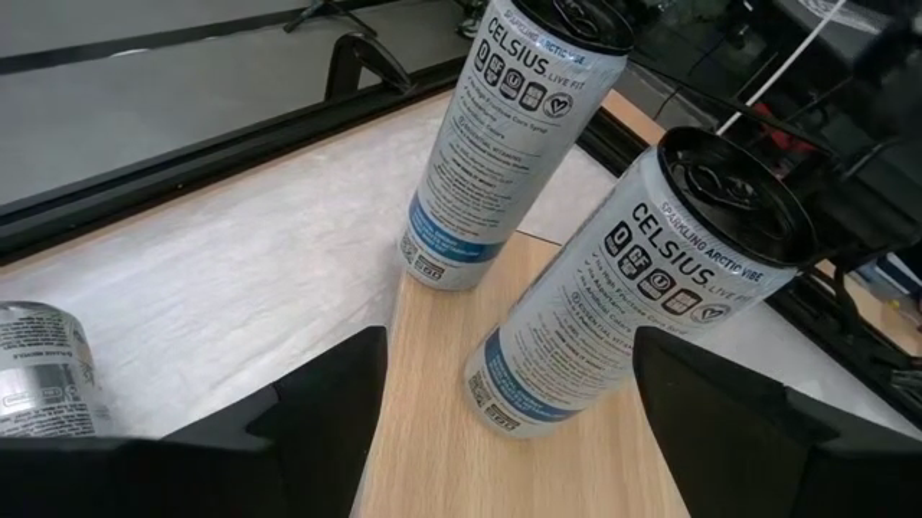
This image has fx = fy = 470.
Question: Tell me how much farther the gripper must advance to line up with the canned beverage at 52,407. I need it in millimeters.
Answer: ~42 millimeters

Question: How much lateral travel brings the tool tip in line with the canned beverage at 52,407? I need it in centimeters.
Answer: 15.9 centimeters left

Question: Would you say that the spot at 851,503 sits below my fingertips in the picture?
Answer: yes

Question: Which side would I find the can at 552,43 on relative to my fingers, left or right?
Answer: right

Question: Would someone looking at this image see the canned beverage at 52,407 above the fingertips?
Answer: no

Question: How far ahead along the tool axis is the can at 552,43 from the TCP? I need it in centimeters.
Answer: ~7.5 centimeters

